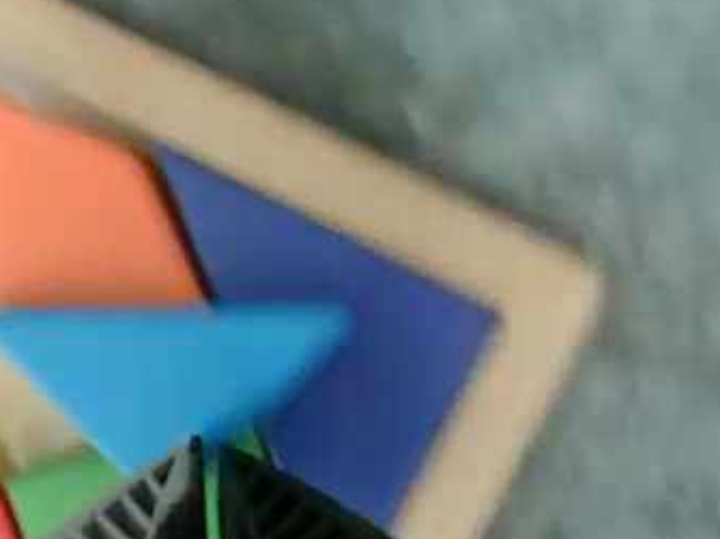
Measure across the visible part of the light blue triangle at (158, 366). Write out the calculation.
Actual size ≈ 2.0 cm
Endpoints: (157, 308), (161, 458)
Size in the image = sqrt((161 - 157)^2 + (458 - 308)^2) = 150 px
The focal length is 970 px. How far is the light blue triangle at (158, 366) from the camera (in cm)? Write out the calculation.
Distance from the camera = focal length * actual size / size in the image = 970 * 2.0 / 150 = 12.9 cm
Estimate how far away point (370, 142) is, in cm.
12.9
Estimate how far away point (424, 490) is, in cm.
12.9
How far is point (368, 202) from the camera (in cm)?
12.2
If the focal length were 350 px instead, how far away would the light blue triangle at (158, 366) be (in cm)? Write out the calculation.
Distance from the camera = focal length * actual size / size in the image = 350 * 2.0 / 150 = 4.7 cm
